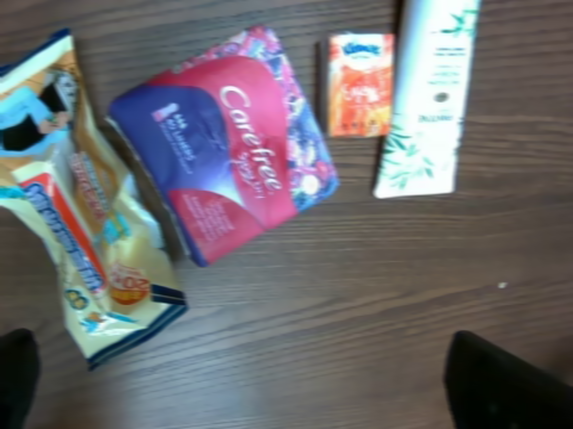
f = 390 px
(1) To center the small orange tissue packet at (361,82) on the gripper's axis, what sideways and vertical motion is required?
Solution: 3.7 inches to the right, then 1.3 inches up
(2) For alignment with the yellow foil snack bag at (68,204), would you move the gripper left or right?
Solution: left
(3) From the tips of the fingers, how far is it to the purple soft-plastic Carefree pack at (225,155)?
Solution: 7.0 inches
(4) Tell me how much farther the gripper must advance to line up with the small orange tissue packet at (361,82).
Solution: 9.4 inches
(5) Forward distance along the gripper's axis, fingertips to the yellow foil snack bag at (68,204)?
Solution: 5.5 inches
